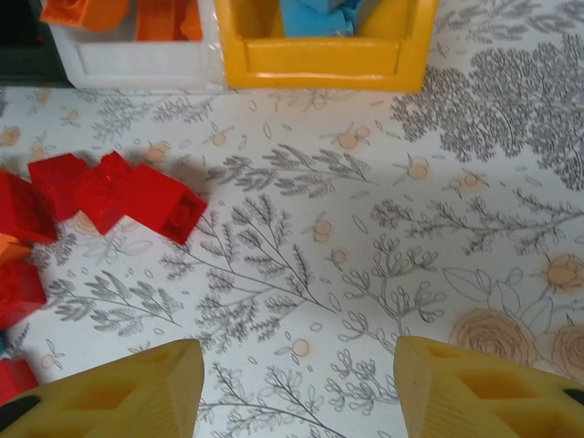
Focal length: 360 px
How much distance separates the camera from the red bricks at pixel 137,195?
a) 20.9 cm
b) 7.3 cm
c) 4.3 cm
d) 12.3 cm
a
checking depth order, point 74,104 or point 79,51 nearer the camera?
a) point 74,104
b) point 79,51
b
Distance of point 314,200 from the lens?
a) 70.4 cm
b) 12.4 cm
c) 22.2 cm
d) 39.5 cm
c
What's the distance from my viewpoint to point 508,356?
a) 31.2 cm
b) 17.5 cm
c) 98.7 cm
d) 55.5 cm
b
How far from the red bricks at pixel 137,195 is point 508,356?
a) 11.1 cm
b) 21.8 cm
b
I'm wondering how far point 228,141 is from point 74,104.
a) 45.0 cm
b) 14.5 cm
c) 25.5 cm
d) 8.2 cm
b
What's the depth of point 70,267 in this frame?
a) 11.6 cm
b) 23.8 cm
b
